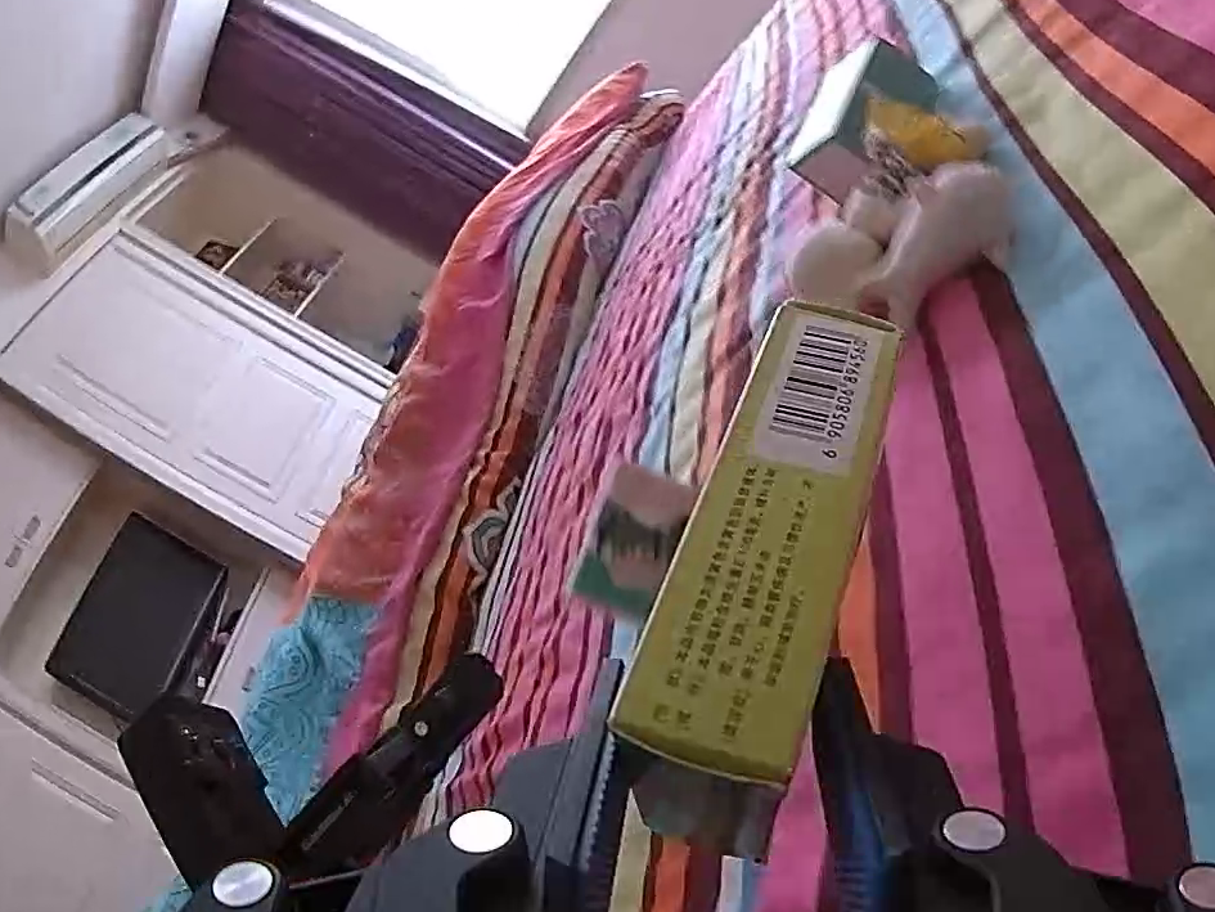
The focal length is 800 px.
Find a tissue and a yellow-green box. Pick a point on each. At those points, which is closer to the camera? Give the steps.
Tissue: pixel (918, 234), depth ≈ 26.8 cm
Yellow-green box: pixel (777, 530), depth ≈ 11.6 cm
Depths: 11.6 < 26.8
Closer: yellow-green box
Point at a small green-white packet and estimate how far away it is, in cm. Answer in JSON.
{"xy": [642, 549], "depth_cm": 15.0}
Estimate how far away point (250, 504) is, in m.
1.978
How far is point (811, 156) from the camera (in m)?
0.360
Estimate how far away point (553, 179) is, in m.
1.095
